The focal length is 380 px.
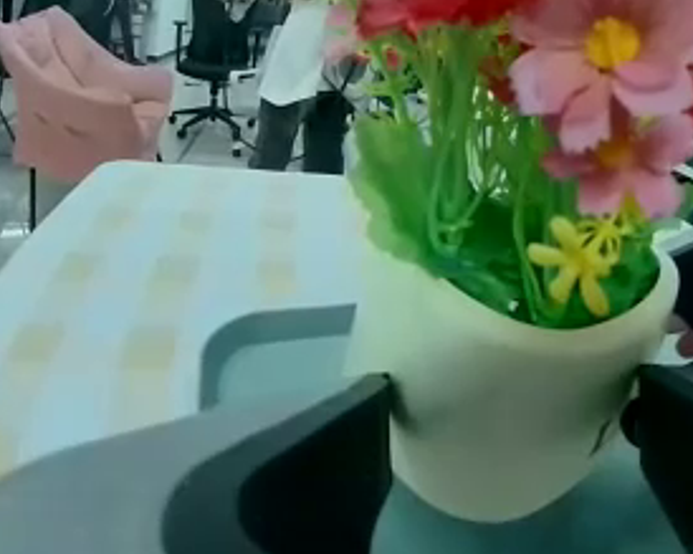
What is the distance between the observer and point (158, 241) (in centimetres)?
31.5

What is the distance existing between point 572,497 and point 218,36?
332.1 centimetres

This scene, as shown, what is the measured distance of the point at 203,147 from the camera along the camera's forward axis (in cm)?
266.7

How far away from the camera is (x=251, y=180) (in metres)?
0.420

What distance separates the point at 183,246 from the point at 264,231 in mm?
66

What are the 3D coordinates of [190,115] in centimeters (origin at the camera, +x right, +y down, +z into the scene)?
(-127.5, -117.6, 295.8)

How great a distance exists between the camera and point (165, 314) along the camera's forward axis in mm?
254

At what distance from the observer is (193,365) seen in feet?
0.730

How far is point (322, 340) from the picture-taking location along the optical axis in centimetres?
24.7

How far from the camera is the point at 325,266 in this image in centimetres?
31.1

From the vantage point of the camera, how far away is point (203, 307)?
0.862 ft

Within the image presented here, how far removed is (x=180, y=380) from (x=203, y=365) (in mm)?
20

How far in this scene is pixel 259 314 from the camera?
0.772 ft

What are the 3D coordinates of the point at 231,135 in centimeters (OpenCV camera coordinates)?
(-91.0, -101.2, 290.4)

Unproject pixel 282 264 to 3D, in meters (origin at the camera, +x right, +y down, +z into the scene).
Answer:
(-0.049, -0.009, 0.309)
